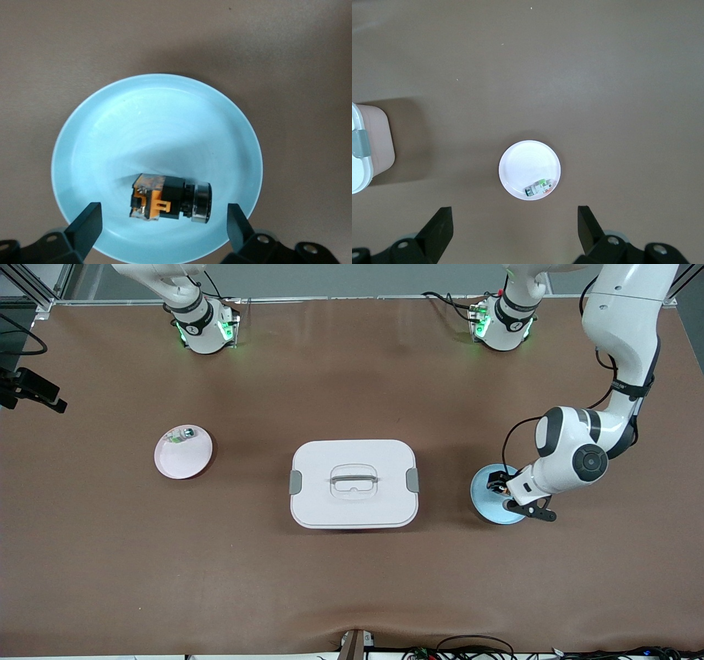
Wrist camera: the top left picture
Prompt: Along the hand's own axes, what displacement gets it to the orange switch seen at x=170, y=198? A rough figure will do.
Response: Travel 0.00 metres right, 0.01 metres up and 0.01 metres forward.

